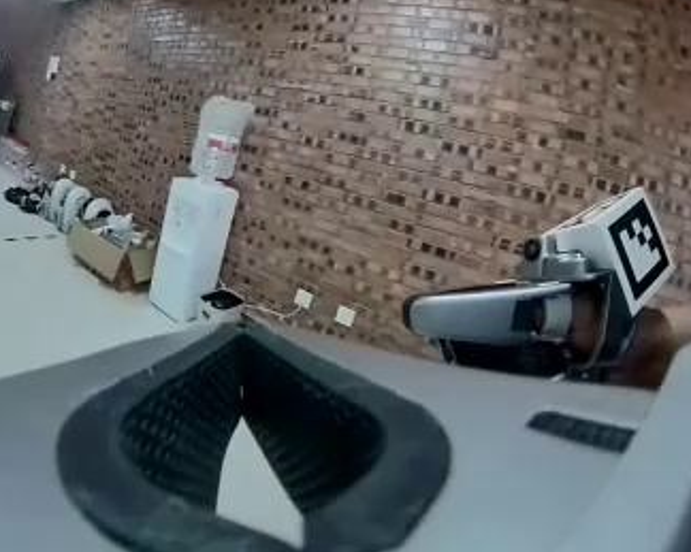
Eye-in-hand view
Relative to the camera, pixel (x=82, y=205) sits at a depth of 1.94 meters.
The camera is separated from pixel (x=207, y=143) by 1.49 meters.
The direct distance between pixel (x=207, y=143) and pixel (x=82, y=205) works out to 1.42 meters.
